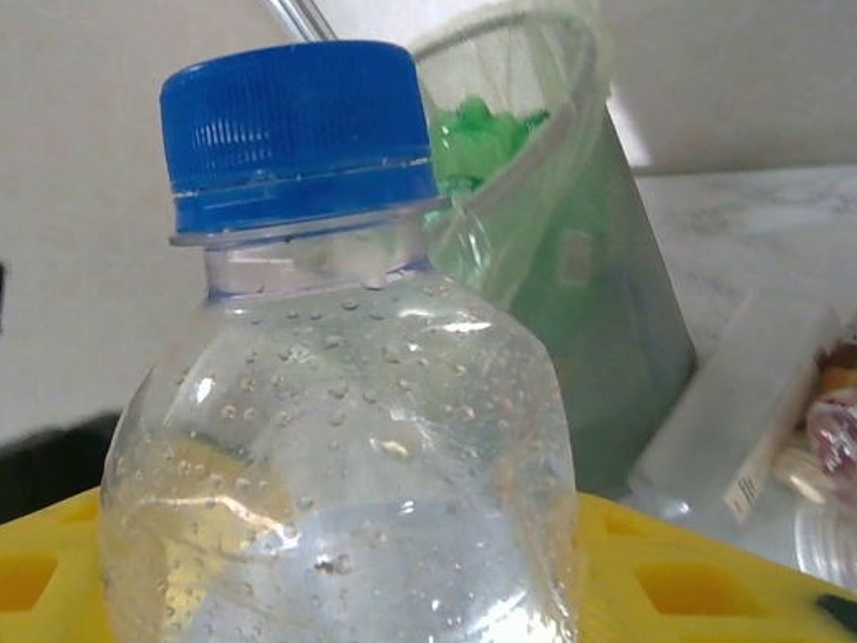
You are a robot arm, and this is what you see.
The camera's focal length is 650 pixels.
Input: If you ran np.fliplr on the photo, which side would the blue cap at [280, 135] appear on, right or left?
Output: right
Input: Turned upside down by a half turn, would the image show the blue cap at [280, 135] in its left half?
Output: no
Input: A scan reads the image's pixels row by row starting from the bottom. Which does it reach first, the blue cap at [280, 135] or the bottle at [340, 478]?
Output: the bottle
